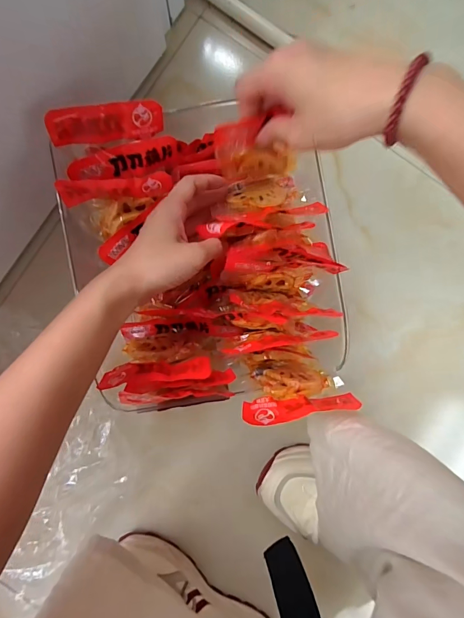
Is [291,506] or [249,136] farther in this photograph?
[291,506]

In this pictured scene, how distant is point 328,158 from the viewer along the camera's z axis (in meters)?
0.47

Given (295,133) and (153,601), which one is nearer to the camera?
(295,133)

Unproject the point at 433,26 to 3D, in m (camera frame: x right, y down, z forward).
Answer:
(0.274, -0.385, 0.476)

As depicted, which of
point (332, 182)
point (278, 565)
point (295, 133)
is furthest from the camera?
point (332, 182)

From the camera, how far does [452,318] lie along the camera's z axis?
1.538ft

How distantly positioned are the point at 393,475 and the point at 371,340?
0.29 meters

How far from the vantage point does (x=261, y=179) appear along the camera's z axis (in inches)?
14.62

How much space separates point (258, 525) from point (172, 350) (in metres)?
0.31

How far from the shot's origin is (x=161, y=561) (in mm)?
450

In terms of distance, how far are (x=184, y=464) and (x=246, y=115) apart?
17.12 inches

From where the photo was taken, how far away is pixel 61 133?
1.018 feet

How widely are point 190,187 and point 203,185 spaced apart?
1.9 centimetres

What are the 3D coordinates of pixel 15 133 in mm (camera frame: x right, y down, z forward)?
(-230, -187, 358)

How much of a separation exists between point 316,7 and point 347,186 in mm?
233

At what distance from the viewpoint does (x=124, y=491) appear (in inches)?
18.46

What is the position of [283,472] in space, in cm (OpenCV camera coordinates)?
(6.3, 20.1, 44.0)

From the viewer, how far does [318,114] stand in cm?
22.8

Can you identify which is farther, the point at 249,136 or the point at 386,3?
the point at 386,3

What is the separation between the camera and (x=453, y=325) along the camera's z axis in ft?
1.54

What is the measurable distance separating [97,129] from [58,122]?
1.39 inches

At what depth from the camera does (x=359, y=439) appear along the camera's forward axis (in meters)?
0.29

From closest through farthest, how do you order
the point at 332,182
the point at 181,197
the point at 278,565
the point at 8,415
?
the point at 8,415 → the point at 181,197 → the point at 278,565 → the point at 332,182
